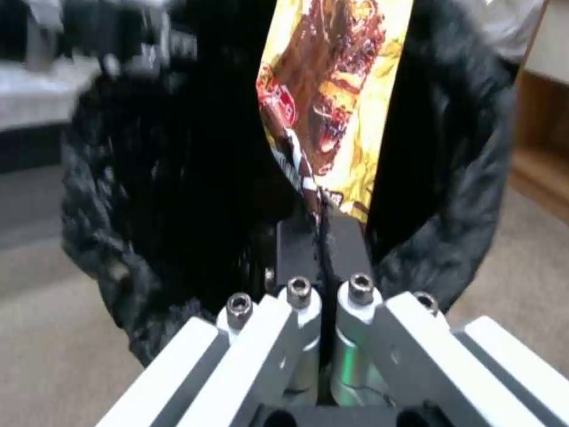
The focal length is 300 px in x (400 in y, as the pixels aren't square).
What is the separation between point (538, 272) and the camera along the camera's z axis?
706 millimetres

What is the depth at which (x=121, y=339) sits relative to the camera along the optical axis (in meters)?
0.56

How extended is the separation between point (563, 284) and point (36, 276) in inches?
46.97

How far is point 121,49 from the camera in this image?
200mm

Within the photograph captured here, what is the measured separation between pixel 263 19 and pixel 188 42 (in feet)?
0.23

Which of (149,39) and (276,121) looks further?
(149,39)

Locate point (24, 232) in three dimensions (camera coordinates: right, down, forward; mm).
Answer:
(-619, 34, 699)

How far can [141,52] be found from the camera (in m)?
0.21

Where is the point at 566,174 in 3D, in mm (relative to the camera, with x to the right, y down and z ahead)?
(842, -88, 882)

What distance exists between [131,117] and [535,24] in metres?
1.11

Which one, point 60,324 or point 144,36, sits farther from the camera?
point 60,324

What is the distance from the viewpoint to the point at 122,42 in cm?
19.9

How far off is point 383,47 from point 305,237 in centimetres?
9.0

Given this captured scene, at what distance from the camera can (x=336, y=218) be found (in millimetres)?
121

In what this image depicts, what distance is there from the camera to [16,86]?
0.47 metres

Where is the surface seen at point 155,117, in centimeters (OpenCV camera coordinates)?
(-10.2, -5.7, 23.3)

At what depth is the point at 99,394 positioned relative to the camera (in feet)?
1.61

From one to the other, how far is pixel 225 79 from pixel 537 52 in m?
1.01

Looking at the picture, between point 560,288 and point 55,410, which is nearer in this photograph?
point 55,410

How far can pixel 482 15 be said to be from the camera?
76.3 centimetres

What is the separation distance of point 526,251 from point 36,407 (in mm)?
1068

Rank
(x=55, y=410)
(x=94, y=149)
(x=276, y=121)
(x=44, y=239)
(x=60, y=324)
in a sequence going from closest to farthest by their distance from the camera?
(x=276, y=121) < (x=94, y=149) < (x=55, y=410) < (x=60, y=324) < (x=44, y=239)

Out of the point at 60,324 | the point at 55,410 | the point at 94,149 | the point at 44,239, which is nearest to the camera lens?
the point at 94,149
